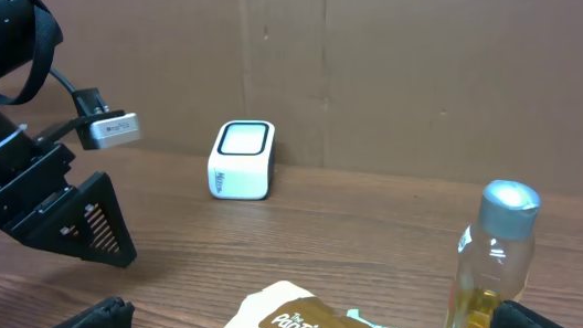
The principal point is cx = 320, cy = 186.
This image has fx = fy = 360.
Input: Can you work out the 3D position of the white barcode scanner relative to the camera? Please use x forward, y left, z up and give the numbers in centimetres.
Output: (52.3, 11.3, 3.7)
